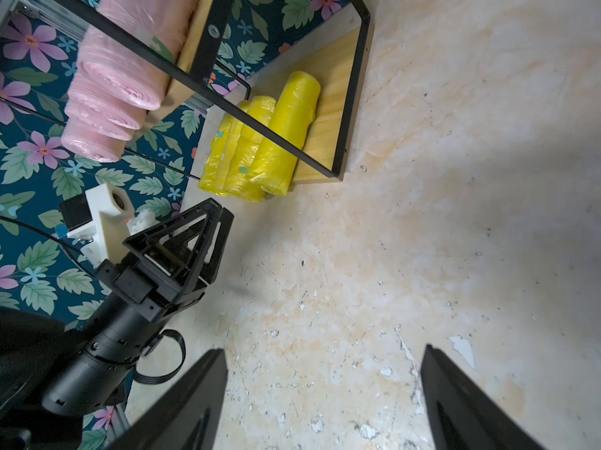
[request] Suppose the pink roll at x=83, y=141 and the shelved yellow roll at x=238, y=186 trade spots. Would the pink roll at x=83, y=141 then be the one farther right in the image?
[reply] yes
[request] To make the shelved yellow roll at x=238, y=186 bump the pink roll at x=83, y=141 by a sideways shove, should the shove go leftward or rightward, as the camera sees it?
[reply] leftward
